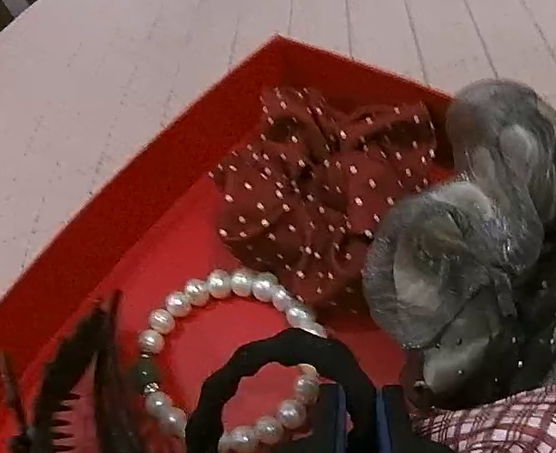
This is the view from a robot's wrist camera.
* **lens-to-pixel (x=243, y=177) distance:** 172 mm
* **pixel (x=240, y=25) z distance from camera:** 304 mm
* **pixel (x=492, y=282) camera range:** 112 mm
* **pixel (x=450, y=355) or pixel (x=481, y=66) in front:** pixel (x=450, y=355)
